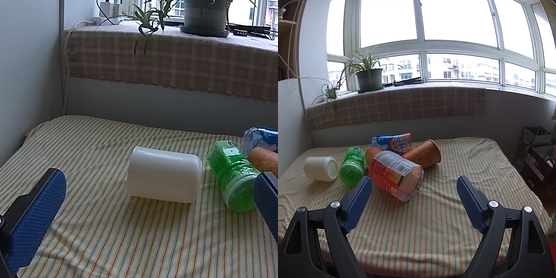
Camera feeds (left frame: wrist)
[request] What's the distance to the white plastic cup at <164, 178> from the camera position? In cm, please. Roughly is fine. Digits only.
[reply] 30
[request] I'd like the real length of the white plastic cup at <164, 178>, please. In cm, please. Roughly is fine. Digits only.
[reply] 10
